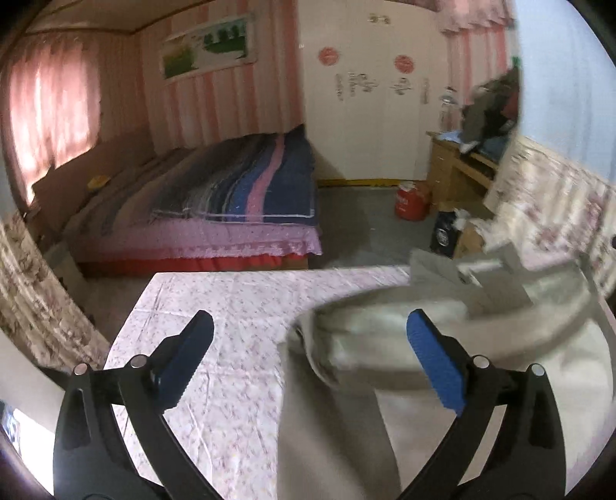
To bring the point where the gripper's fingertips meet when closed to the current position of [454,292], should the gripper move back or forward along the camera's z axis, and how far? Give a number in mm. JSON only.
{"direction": "forward", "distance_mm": 124}

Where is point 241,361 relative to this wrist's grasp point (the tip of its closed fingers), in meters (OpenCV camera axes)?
(-0.082, 0.106, 0.128)

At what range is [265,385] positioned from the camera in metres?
0.234

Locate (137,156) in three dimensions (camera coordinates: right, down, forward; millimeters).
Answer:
(-2204, -1162, 2318)

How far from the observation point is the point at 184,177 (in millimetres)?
1493

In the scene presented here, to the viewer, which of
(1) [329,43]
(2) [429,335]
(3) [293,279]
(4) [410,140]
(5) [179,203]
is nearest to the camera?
(2) [429,335]

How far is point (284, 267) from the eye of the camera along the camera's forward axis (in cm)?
129.4

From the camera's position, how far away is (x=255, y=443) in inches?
6.92

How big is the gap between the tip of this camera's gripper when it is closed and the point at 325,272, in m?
0.249

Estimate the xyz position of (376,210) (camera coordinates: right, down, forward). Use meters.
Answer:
(0.601, -0.314, 2.027)

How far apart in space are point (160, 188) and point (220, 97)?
1.730m

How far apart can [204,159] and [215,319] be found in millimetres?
1995

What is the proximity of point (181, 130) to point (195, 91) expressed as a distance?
0.567m

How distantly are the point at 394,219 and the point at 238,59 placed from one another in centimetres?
252.6

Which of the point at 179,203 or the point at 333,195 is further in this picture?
the point at 333,195

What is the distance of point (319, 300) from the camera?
1.092 feet

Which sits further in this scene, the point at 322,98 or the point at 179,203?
the point at 322,98

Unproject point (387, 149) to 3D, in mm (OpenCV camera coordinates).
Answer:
(815, -1013, 2233)

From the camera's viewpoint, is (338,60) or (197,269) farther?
(338,60)

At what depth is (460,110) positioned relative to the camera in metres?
1.565

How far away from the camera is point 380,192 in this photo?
232.9 centimetres

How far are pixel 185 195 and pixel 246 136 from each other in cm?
174.3

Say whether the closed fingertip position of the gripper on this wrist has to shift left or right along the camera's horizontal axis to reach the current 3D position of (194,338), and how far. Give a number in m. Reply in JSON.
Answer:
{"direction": "left", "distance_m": 0.047}

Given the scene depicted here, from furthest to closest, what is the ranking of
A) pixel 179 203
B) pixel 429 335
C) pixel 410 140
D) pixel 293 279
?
pixel 410 140 > pixel 179 203 > pixel 293 279 > pixel 429 335

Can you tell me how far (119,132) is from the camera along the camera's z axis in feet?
6.389

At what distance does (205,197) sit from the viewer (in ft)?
3.761

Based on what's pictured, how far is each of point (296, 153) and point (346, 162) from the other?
2.581ft
